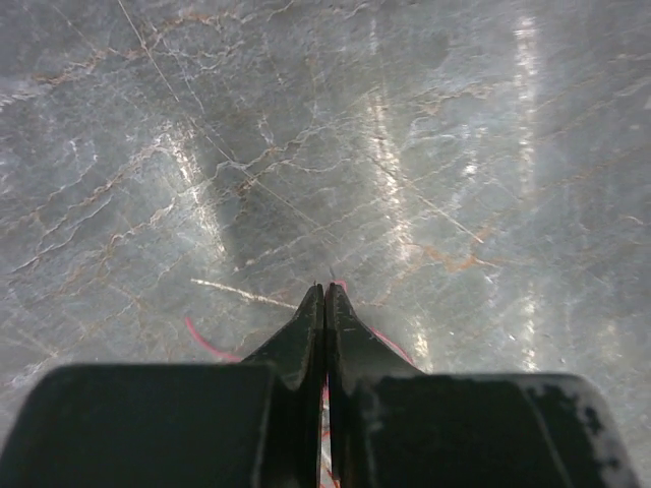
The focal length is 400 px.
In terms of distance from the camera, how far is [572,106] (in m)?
0.181

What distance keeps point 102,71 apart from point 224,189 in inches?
2.35

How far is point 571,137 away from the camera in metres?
0.188

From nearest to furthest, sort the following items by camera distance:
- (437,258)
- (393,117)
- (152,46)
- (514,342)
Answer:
(152,46) → (393,117) → (437,258) → (514,342)

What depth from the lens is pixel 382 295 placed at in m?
0.206

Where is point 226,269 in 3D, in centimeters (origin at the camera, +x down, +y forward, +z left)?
(1.1, 18.3, 4.8)

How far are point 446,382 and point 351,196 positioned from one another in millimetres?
150

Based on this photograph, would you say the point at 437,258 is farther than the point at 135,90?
Yes

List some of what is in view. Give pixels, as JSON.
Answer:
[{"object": "thin red cable", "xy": [391, 343]}]

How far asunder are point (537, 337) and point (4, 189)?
0.913 ft

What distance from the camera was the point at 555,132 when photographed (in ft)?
0.609

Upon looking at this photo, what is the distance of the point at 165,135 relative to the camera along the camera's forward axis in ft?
0.506

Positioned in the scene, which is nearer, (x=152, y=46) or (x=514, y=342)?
(x=152, y=46)

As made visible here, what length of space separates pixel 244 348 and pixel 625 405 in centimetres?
28.3

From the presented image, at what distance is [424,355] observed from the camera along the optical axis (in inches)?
9.05

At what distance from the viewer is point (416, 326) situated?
220 mm

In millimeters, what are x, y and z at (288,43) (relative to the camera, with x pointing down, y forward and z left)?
(-76, 149, 16)

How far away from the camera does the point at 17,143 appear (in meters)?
0.146
